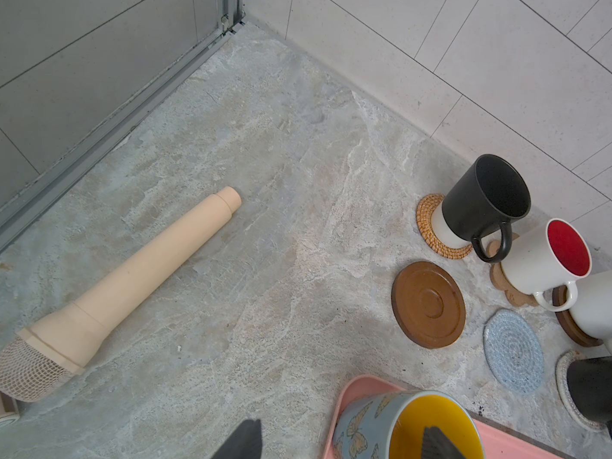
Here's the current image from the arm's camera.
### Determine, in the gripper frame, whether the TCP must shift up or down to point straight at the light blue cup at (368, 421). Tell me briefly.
Go down.

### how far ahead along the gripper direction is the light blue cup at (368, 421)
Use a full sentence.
The forward offset of the light blue cup at (368, 421) from the gripper's fingertips along the gripper's axis is 0.10 m.

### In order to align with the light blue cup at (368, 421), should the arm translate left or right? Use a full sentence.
To bring the tool in line with the light blue cup at (368, 421), nudge it right.

